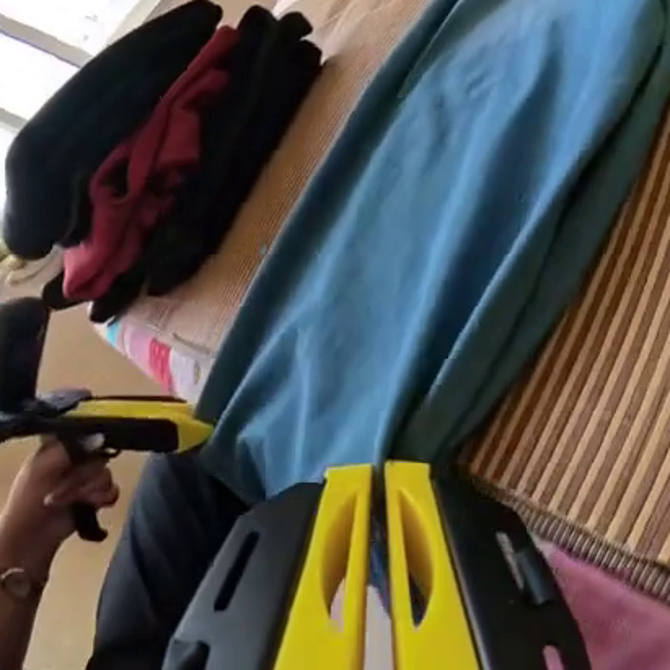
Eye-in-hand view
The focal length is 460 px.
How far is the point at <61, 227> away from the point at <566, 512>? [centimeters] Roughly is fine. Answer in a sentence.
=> The point at <61, 227> and the point at <566, 512> are 60 cm apart.
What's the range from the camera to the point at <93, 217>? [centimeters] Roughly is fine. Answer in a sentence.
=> The camera sees the point at <93, 217> at a depth of 52 cm.
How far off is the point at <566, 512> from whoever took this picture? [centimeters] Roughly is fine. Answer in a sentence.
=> The z-distance from the camera to the point at <566, 512> is 14 cm.
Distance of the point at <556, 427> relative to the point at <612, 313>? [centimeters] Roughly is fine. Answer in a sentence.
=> As the crow flies, the point at <612, 313> to the point at <556, 427> is 5 cm.
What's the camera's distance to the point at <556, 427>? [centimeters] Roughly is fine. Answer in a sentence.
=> Relative to the camera, the point at <556, 427> sits at a depth of 16 cm.
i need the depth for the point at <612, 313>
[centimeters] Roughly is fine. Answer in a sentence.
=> The point at <612, 313> has a depth from the camera of 16 cm.
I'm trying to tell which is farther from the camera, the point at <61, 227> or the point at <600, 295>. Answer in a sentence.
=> As for the point at <61, 227> and the point at <600, 295>, the farther away is the point at <61, 227>.
